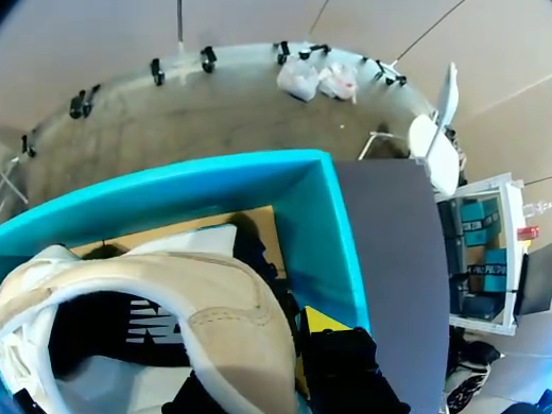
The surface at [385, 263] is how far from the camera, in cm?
About 29.7 centimetres from the camera.

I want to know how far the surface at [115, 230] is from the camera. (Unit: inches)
7.4 inches.

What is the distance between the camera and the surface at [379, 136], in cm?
The camera is 135.8 centimetres from the surface at [379, 136].

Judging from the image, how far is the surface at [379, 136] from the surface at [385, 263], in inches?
Close to 51.9 inches.

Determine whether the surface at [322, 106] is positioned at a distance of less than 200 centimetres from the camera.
Yes.

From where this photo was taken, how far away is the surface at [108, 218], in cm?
About 14.4 centimetres from the camera.

